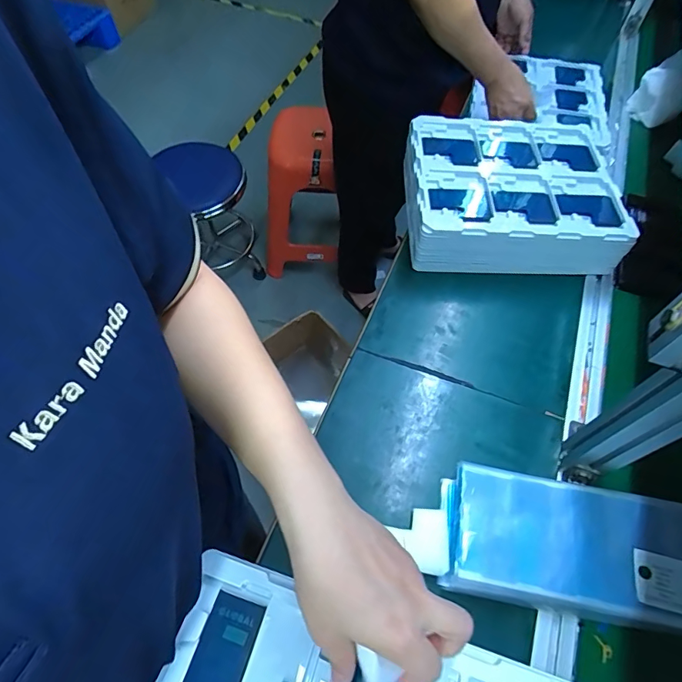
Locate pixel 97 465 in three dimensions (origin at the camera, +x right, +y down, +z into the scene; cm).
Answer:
(-9.7, 4.9, 17.4)

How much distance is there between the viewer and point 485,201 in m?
0.67

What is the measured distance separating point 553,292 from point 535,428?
0.783 ft

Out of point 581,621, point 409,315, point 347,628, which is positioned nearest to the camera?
point 347,628

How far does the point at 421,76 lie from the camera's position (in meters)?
0.86

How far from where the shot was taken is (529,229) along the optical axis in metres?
0.64

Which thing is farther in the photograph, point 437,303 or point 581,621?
point 437,303

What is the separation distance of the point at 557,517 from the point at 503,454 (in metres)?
0.09

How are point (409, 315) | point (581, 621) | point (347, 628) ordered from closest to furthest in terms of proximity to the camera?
point (347, 628) < point (581, 621) < point (409, 315)

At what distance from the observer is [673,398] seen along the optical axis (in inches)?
14.69

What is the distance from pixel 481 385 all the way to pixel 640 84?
2.488 ft

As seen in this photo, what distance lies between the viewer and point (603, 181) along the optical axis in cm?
69.2

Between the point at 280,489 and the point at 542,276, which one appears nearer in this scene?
the point at 280,489

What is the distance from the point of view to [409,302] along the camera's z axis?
2.236 feet

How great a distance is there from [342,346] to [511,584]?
67.6 cm

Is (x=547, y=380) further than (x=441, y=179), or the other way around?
(x=441, y=179)

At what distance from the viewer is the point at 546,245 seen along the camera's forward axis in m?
0.65

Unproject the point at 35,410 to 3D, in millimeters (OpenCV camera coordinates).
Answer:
(-108, 25, 156)

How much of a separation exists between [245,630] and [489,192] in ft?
2.13

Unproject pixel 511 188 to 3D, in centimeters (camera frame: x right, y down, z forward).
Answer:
(26.7, -23.8, 68.7)

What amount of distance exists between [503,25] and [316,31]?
175.1cm

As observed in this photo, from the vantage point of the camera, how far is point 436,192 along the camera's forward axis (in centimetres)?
68.2

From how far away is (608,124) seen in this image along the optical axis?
34.86 inches
